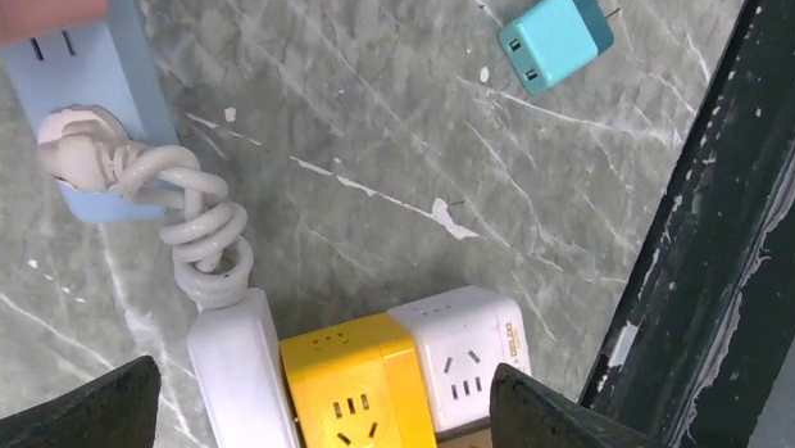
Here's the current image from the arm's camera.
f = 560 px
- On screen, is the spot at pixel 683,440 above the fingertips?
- no
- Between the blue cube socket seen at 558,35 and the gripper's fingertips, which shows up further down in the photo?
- the gripper's fingertips
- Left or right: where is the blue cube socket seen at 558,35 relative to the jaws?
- right
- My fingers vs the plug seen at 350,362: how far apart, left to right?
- right by 0.7 cm
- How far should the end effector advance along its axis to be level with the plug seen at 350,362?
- 5.5 cm
